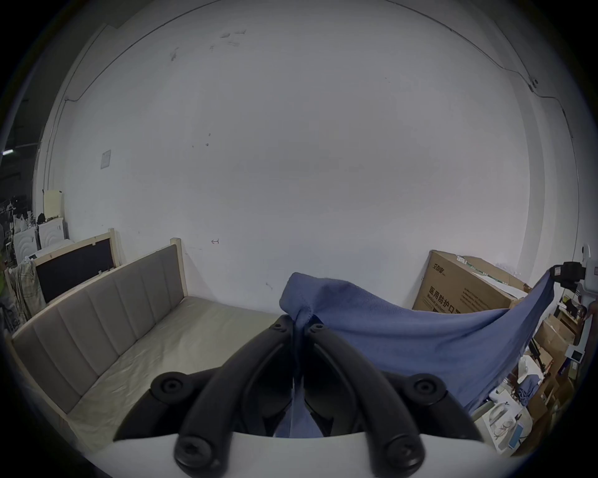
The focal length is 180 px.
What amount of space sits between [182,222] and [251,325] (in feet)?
2.356

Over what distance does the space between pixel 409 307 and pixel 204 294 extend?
134.0cm

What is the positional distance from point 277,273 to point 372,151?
81.1 centimetres

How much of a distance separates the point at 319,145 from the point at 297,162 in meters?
0.139

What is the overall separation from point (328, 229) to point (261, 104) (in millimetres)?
753

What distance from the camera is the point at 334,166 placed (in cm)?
79.9

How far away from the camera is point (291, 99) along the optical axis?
0.724 metres

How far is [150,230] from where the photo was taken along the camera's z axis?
0.940 m

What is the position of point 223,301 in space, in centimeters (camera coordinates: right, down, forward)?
(-48.7, 39.4, 102.1)

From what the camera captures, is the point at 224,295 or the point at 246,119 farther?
the point at 224,295

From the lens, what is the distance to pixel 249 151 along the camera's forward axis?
0.806 m

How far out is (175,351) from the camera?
0.558 meters

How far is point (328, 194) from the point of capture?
833mm

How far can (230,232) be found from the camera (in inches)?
36.01

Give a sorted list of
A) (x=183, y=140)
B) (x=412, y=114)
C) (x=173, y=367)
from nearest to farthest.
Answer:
(x=173, y=367) < (x=412, y=114) < (x=183, y=140)

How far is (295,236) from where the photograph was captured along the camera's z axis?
89.6 cm

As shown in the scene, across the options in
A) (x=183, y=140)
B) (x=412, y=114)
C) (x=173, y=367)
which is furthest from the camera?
(x=183, y=140)

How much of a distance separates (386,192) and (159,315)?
1.365 m

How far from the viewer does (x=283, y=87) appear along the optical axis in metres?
0.706

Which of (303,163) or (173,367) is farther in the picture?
(303,163)

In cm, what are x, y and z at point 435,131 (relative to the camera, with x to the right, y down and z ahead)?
(77.8, -62.0, 68.2)

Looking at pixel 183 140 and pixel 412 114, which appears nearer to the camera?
pixel 412 114

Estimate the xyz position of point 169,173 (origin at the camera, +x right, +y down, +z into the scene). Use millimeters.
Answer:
(-792, -404, 846)
